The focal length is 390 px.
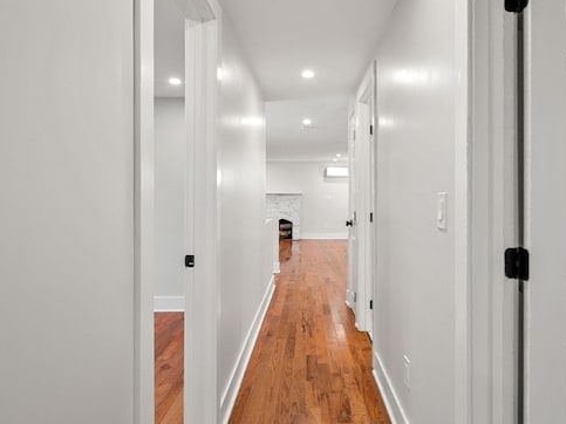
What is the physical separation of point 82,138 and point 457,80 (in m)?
1.05

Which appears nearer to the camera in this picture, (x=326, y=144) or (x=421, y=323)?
(x=421, y=323)

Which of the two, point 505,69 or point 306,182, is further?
point 306,182

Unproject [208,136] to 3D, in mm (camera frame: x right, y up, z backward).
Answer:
(-353, 364, -1882)

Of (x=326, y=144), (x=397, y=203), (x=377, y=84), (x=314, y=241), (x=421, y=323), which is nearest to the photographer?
(x=421, y=323)

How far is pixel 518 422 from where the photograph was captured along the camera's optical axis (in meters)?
1.09

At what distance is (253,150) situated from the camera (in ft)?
10.9

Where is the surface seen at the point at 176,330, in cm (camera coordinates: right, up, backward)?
(-97, -109, -368)

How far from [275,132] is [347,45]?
154 inches

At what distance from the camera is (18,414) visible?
0.66 m

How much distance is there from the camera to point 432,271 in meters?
1.46

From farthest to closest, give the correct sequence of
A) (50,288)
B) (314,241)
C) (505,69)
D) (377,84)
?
(314,241)
(377,84)
(505,69)
(50,288)

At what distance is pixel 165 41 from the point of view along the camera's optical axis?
108 inches

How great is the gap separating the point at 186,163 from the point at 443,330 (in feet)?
4.41

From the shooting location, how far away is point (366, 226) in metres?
3.31

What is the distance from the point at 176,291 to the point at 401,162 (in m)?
3.09

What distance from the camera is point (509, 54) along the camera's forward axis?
1067mm

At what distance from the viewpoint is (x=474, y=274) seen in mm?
1097

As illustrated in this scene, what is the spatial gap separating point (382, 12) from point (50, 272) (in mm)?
2145

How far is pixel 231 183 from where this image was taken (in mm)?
2372

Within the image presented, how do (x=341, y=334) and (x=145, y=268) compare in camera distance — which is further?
(x=341, y=334)

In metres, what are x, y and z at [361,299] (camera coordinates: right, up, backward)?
(0.73, -0.80, -3.51)

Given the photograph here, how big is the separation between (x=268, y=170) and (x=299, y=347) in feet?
29.4
